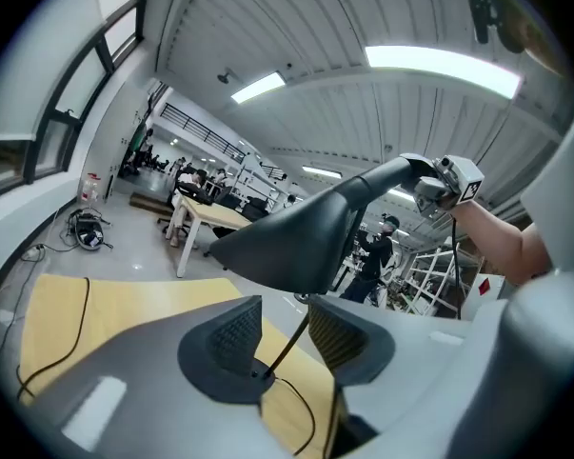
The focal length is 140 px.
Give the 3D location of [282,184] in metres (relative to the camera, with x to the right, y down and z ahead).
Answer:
(-0.156, -1.518, 4.672)

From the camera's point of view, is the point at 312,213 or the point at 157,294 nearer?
the point at 312,213

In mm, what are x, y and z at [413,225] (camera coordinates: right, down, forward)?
(4168, -107, 3872)

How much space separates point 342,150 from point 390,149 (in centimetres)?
110.8

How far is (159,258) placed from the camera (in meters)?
1.38

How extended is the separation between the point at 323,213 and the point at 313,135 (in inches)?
133.58

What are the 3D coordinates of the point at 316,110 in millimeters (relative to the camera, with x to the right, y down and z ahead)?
(521, -2039, 2020)

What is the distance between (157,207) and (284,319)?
3.23 m

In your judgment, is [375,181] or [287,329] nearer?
[375,181]

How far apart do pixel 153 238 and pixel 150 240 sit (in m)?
0.08

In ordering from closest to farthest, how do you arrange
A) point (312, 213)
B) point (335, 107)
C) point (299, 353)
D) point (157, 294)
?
1. point (312, 213)
2. point (157, 294)
3. point (299, 353)
4. point (335, 107)

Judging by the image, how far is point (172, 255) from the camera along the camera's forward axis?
62.61 inches

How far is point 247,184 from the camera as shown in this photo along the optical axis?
3963mm

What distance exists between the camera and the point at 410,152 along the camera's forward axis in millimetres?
1768

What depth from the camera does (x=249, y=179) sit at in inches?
155.19

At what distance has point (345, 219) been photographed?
0.560 feet

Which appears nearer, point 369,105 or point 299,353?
point 299,353

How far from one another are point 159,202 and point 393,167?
12.750 feet

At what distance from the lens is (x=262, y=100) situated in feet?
7.24

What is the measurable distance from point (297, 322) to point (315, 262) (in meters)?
1.95

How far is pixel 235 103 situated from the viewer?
2.45m

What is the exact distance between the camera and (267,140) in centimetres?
396.3

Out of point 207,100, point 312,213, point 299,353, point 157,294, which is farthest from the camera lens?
point 207,100
